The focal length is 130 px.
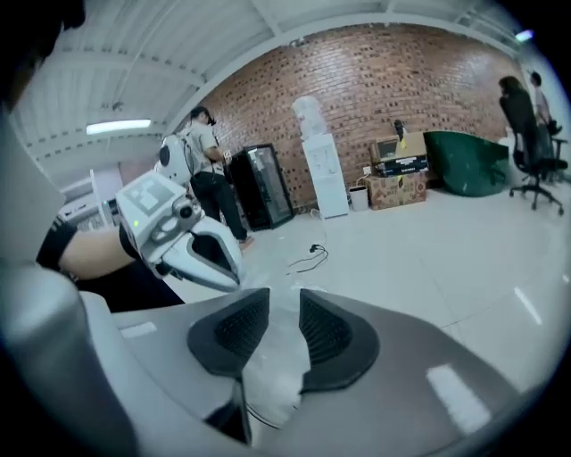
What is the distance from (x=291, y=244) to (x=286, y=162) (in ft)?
3.873

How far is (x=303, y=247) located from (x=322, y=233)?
0.813 ft

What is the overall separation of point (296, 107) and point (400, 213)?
1456mm

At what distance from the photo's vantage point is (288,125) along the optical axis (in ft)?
5.055

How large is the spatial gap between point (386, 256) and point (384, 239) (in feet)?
0.605

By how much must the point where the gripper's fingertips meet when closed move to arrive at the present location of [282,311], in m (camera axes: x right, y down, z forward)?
(-0.009, 0.370, 0.473)

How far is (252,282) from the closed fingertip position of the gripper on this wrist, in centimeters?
86.0

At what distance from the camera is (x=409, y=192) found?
3.460 ft

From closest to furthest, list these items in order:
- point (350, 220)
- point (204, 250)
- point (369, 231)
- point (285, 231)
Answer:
1. point (204, 250)
2. point (369, 231)
3. point (350, 220)
4. point (285, 231)

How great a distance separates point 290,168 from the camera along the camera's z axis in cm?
178.3

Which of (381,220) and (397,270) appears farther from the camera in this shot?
(381,220)

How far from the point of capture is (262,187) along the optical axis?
165.3cm

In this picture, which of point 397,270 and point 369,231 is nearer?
point 397,270

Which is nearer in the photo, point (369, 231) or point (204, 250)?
point (204, 250)

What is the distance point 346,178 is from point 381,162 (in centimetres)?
51.7

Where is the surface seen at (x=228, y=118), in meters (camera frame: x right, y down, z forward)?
(-0.898, -1.672, 1.704)

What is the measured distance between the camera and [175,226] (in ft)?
0.496

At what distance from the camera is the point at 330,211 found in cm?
143.0

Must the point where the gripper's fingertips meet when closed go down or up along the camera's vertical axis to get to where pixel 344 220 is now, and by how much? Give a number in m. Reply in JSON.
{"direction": "up", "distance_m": 0.095}

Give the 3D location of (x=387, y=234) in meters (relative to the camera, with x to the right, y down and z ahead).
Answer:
(0.733, 0.073, 0.832)

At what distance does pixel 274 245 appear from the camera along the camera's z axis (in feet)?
4.315

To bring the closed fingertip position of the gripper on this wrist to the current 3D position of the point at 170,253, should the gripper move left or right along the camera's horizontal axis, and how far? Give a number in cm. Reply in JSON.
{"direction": "left", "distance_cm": 14.0}

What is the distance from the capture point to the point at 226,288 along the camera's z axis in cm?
14.5

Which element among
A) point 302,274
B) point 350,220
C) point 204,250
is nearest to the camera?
point 204,250

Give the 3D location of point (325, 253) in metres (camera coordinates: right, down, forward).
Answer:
(0.274, 0.201, 0.903)

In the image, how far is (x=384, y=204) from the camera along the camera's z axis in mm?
1201

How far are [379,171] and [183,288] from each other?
235.0cm
